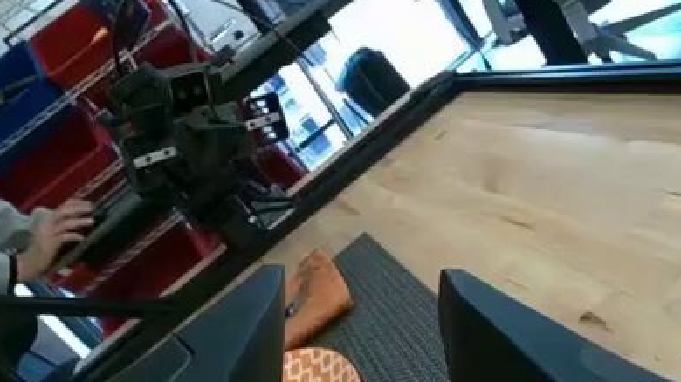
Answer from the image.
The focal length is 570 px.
* **range to the spot at [68, 143]:** 2278 millimeters
* **the spot at [185, 135] distance from viewpoint:** 549 millimeters
* **the spot at [432, 117] depth:** 801 millimeters
* **real distance the spot at [432, 117] to the spot at [362, 227]:** 243 millimeters
* **straight-line distance the spot at [185, 135] to the spot at [49, 163]:** 2009 millimeters
* **distance camera to the spot at [49, 163]:** 2264 millimeters
